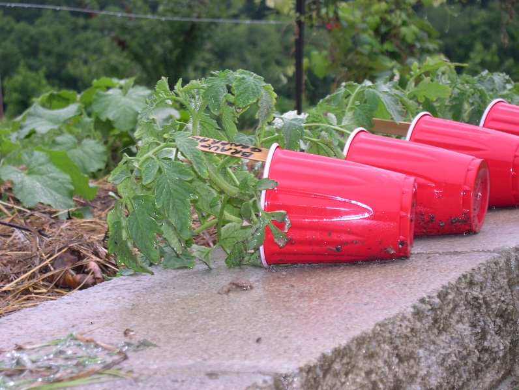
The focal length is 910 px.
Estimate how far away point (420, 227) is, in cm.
77.4
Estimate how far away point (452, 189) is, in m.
0.74
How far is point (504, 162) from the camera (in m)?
0.83
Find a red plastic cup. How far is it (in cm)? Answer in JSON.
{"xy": [336, 209], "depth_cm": 69.8}
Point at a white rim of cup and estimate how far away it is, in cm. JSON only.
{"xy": [263, 193], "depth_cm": 70.1}
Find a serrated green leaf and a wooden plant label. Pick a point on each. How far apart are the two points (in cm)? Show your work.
Serrated green leaf: at (175, 195), depth ≈ 67.7 cm
Wooden plant label: at (231, 148), depth ≈ 72.0 cm
Difference across the image ≈ 5.4 cm
Depth difference = 72.0 − 67.7 = 4.3 cm
Straight-line distance = √(difference across the image² + depth difference²) = √(5.4² + 4.3²) = 6.9 cm
